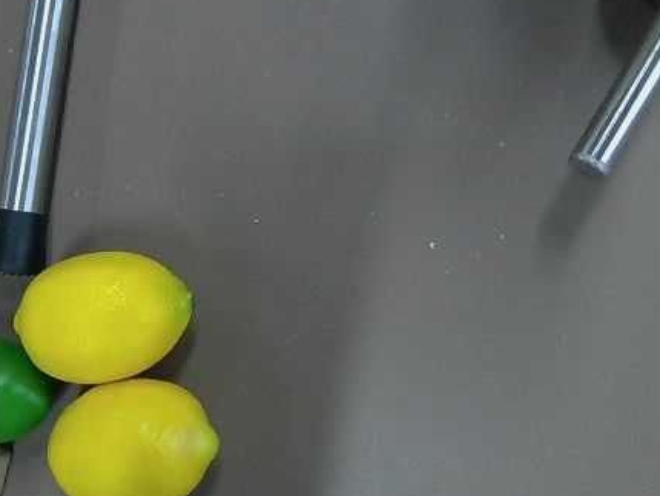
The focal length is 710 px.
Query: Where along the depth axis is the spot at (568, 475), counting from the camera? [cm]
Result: It's 37.6 centimeters away.
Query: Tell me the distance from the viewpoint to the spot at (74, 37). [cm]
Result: The depth is 40.6 centimeters.
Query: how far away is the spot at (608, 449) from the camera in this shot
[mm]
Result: Somewhere near 374 millimeters.
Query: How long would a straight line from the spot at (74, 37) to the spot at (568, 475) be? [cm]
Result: About 36.5 centimeters.
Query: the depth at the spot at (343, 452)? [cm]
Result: Maybe 38.7 centimeters.
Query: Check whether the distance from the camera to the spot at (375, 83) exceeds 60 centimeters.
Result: no
